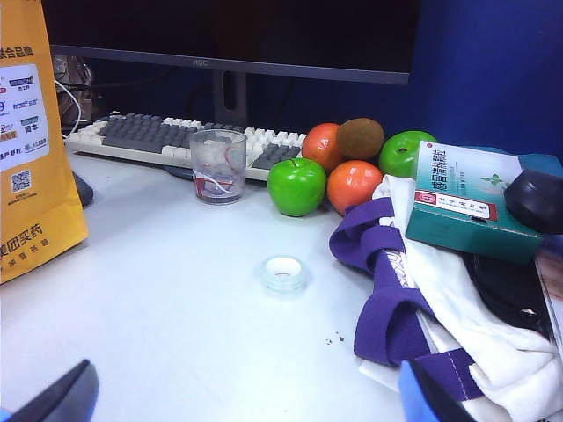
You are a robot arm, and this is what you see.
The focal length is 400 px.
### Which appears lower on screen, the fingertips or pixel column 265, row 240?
In the picture, the fingertips appear lower than pixel column 265, row 240.

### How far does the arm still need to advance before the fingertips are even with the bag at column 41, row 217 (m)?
Looks like 0.276 m.

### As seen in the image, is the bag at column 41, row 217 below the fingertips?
No.

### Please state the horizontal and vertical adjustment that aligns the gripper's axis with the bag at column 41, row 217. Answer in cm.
The gripper should go 24.5 cm left and 13.8 cm down.

